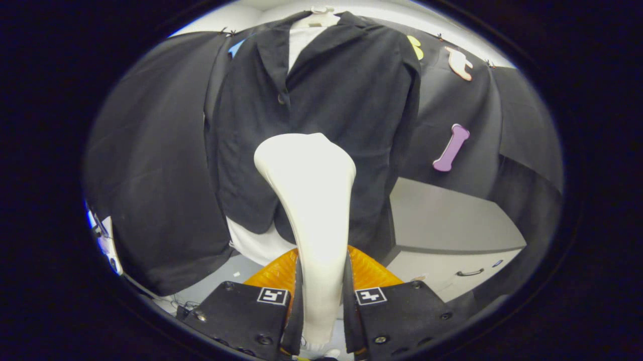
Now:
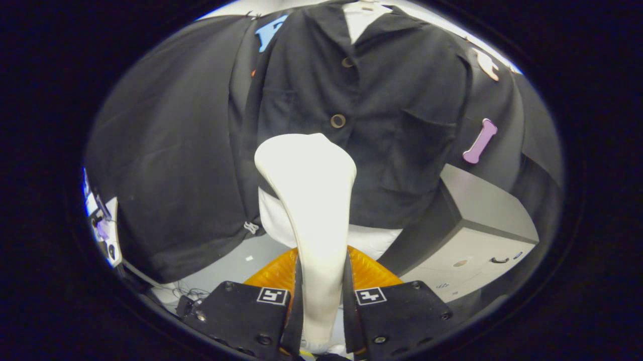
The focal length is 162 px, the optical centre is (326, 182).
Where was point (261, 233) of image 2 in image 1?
hidden
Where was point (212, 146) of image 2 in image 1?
[192, 169]
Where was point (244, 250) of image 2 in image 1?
[231, 267]
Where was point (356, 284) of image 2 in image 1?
on the gripper
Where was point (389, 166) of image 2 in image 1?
hidden
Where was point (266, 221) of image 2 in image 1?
[238, 244]
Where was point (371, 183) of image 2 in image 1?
hidden
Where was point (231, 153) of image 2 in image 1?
[209, 175]
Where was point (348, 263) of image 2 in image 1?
on the gripper
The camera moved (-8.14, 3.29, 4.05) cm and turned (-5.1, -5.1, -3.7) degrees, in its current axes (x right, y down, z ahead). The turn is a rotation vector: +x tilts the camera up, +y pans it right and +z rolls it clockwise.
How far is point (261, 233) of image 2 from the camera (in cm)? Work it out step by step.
Match in image 1: hidden, so can't triangulate
Estimated depth ≈ 125.6 cm
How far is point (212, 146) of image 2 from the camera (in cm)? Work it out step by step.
Match in image 1: (192, 169)
Lens distortion: too large to triangulate
Estimated depth ≈ 74.1 cm
